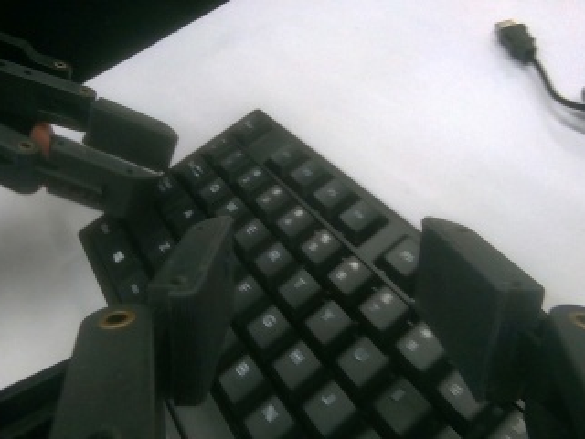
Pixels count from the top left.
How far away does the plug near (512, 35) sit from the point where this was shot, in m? The camera is 0.250 m from the plug near (512, 35).
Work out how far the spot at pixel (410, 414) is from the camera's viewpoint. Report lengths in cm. It's 12.5 cm away.
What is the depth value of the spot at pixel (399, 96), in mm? About 250 mm from the camera.
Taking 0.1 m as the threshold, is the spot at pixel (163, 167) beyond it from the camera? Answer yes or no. yes
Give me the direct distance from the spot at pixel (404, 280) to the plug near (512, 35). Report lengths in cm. My estimate is 19.6 cm.
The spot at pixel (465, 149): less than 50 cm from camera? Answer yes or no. yes
